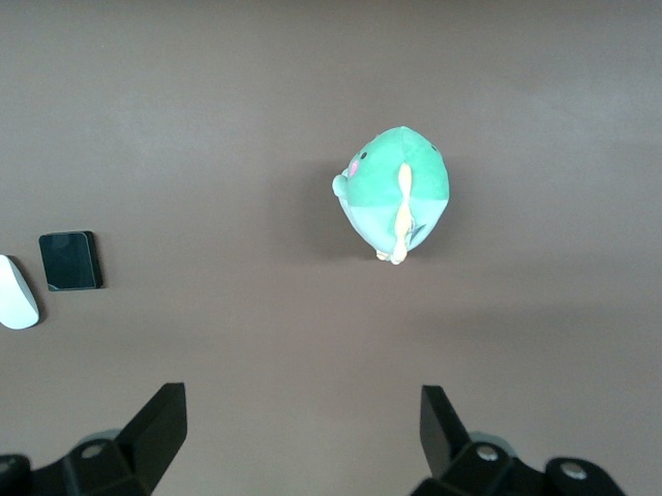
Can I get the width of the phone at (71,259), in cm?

8.0

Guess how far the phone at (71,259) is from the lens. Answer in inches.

22.5

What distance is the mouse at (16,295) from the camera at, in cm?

58.5

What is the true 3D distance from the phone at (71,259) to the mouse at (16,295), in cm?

10.7

